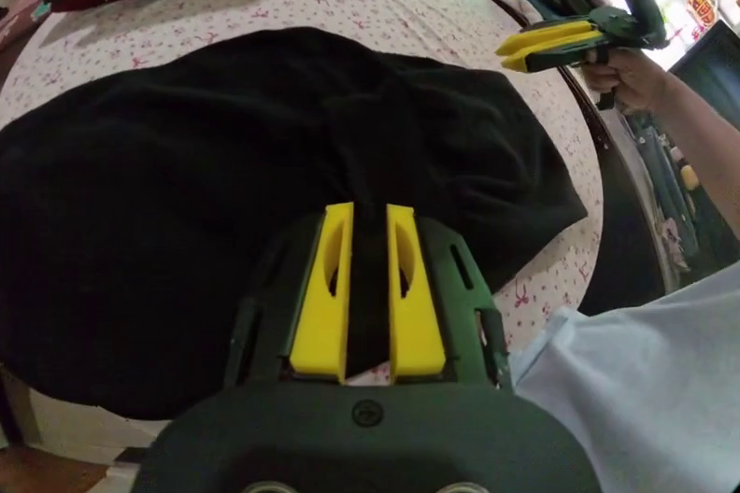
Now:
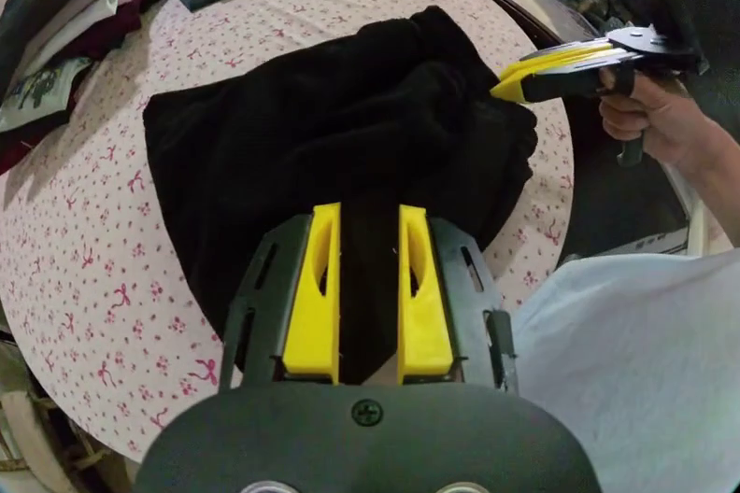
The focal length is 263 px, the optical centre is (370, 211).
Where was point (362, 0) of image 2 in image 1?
[469, 30]
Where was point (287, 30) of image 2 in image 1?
[410, 24]
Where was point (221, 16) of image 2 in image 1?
out of view
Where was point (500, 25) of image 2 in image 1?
[565, 99]
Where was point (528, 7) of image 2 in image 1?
[588, 94]
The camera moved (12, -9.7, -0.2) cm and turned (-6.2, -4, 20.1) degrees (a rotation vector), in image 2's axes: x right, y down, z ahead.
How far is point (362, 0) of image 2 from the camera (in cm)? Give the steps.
In image 1: (469, 30)
Lens distortion: too large to triangulate
Depth ~ 47.0 cm
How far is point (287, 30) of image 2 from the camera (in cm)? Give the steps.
In image 1: (410, 24)
Lens distortion: too large to triangulate
Depth ~ 40.5 cm
